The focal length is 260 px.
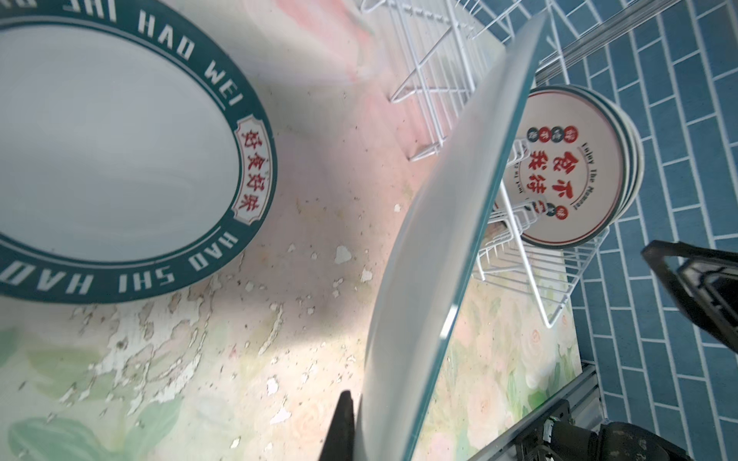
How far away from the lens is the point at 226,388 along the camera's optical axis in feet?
0.637

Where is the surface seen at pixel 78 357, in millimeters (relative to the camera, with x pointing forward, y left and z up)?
(154, 168, -58)

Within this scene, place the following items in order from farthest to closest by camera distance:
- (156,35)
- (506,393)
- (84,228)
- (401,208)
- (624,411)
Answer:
(624,411) → (506,393) → (401,208) → (156,35) → (84,228)

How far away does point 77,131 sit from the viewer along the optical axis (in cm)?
15.1

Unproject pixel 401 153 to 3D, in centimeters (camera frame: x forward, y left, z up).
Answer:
(33.9, -5.6, 12.0)

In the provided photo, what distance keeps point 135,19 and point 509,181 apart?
453 millimetres

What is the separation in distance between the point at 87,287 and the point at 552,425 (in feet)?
2.008

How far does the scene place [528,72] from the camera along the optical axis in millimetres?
65

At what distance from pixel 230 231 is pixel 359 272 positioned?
0.450 feet

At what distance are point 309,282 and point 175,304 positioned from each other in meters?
0.103

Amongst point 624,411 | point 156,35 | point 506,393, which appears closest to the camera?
point 156,35

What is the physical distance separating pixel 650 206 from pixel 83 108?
878mm

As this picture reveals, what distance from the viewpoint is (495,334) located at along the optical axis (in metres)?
0.408

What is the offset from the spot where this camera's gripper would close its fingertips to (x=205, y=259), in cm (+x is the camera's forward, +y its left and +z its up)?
(7.0, 9.7, 4.7)

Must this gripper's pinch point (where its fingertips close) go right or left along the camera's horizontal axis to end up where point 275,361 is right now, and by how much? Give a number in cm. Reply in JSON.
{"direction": "left", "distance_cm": 6.9}

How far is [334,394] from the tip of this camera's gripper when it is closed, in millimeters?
165

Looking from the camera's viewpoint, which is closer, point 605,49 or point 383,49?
point 383,49

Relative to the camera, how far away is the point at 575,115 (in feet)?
1.001

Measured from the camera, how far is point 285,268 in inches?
9.10

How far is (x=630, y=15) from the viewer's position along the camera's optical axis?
1.844ft

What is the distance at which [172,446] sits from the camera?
173 millimetres

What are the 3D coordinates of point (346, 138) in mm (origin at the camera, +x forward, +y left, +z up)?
(290, 15, 119)

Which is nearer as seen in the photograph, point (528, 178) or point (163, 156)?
point (163, 156)

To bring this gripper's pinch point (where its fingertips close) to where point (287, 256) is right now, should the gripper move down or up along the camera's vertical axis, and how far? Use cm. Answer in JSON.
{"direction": "up", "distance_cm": 4.7}

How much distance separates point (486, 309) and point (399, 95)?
1.060ft

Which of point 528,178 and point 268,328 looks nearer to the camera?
point 268,328

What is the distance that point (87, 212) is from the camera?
5.81 inches
